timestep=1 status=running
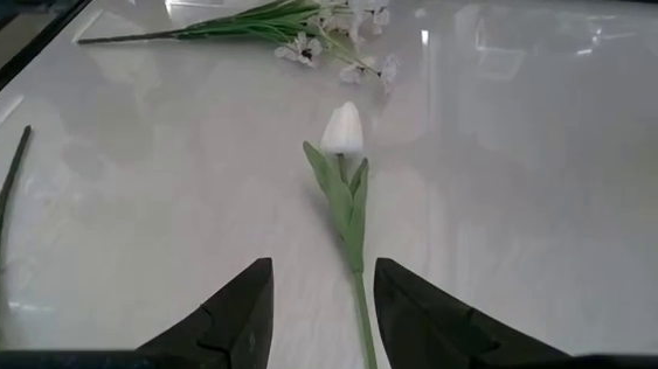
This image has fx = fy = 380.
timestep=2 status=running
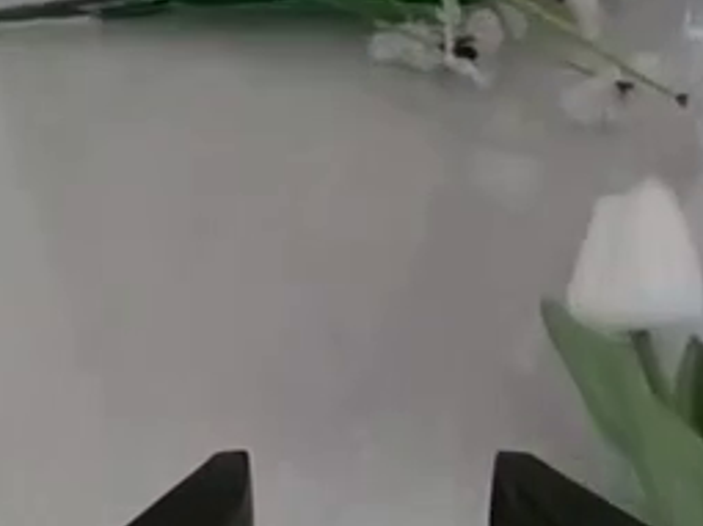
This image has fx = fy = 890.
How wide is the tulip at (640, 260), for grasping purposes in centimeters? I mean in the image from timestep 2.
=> Looks like 3.0 centimetres.
